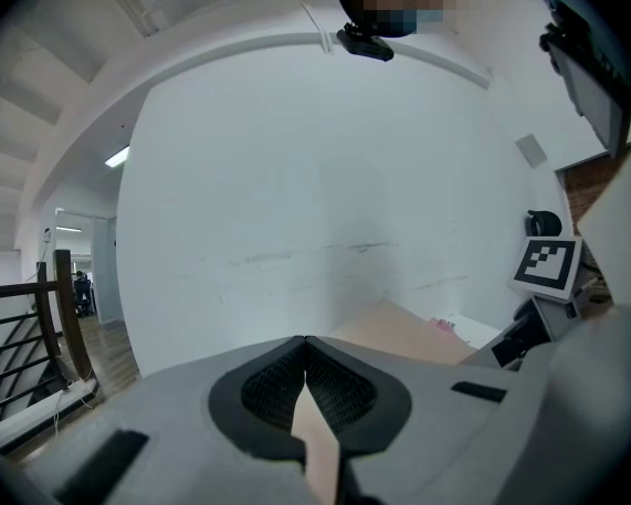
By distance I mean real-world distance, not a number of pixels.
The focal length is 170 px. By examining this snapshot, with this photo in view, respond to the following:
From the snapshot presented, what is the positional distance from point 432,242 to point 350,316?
14.68 inches

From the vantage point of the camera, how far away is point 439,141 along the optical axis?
539mm

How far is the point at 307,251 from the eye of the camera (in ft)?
1.599

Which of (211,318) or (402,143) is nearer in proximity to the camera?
(211,318)

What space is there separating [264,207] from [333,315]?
390 millimetres

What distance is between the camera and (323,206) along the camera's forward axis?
19.50 inches

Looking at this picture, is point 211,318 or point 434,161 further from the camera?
point 434,161

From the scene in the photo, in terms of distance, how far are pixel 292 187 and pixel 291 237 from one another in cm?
15.6

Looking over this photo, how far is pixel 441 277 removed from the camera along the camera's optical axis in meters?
0.511

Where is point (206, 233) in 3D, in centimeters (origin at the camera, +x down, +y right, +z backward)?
(-6.2, -34.9, -47.0)

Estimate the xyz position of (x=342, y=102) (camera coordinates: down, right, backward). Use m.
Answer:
(-0.581, 0.112, -0.518)

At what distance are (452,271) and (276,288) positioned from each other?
0.614 m

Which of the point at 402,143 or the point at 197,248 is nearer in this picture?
the point at 197,248

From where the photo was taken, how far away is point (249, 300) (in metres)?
0.472

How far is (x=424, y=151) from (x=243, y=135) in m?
0.674

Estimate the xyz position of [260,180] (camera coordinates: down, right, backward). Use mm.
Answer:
(-229, -172, -486)

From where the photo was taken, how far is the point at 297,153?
0.497 m

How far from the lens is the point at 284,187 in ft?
1.608

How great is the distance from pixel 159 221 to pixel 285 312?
1.838ft

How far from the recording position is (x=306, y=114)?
19.93 inches

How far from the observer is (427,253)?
51.1 cm
